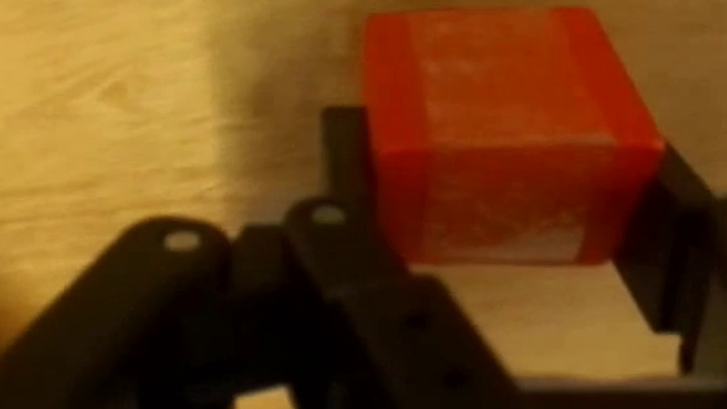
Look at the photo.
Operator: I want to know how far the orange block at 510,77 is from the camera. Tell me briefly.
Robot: The orange block at 510,77 sits about 0.148m away.
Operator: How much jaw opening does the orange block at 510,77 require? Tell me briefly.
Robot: 0.042m wide.
